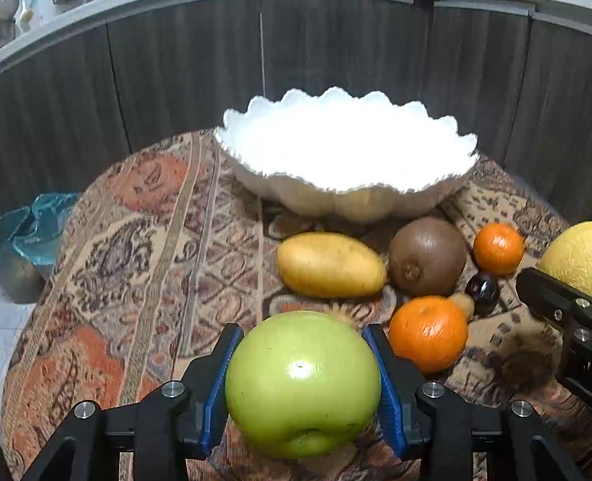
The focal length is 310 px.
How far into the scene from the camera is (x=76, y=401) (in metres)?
0.141

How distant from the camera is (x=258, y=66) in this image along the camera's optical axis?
69.3 cm

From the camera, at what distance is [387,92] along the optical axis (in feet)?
2.533

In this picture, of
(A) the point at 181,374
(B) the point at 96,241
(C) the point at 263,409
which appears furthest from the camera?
(B) the point at 96,241

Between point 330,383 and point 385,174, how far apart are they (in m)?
0.309

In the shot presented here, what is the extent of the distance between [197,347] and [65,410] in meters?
0.105

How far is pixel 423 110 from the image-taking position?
37.0cm

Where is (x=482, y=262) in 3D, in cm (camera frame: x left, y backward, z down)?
(-15.3, -22.4, 1.7)

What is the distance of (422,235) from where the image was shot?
19.8 centimetres

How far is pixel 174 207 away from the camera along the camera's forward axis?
0.997ft

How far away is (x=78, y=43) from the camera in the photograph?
0.541m

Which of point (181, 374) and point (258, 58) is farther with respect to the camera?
point (258, 58)

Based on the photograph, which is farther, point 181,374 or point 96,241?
point 96,241

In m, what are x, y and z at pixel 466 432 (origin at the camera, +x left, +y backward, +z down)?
(-0.039, -0.053, 0.044)

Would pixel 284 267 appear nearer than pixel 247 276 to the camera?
Yes

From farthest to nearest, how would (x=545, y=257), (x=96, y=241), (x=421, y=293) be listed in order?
(x=96, y=241) → (x=421, y=293) → (x=545, y=257)

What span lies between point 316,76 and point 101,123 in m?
0.603

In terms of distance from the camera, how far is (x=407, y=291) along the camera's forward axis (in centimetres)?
21.4

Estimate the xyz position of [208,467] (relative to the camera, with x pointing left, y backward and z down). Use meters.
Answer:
(0.046, -0.123, 0.115)

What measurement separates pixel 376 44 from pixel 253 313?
77.5cm

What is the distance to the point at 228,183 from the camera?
341 mm

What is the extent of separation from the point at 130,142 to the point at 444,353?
0.891 metres

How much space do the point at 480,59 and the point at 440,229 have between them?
54.9 centimetres
